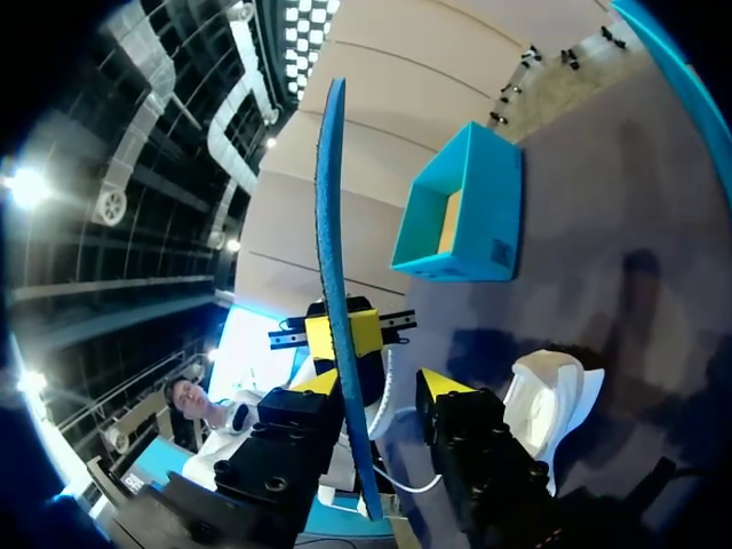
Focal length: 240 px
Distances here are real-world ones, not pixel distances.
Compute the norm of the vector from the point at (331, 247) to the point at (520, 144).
560 millimeters or so.
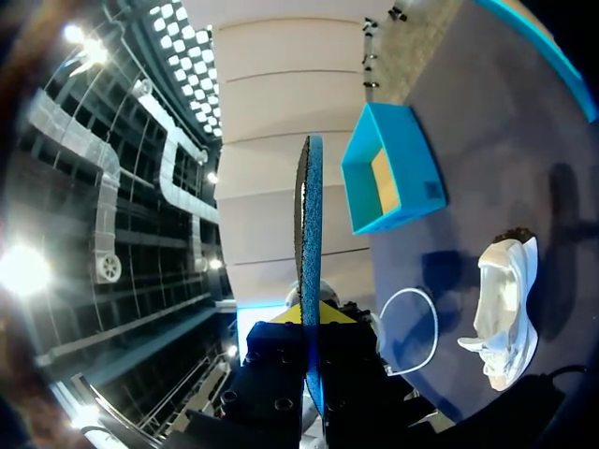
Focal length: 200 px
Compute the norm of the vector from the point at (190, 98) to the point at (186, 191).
2736 millimeters or so.
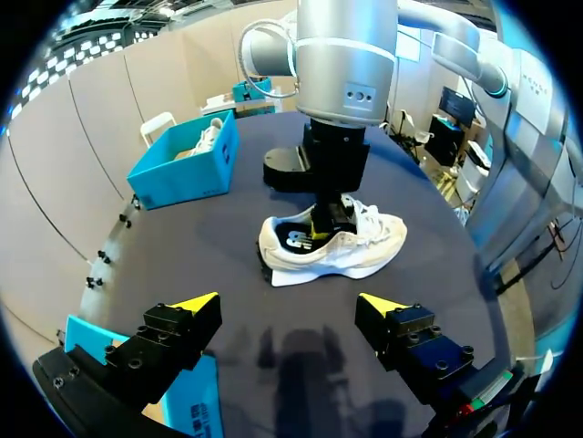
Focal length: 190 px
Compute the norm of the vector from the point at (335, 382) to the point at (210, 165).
522 millimeters or so.
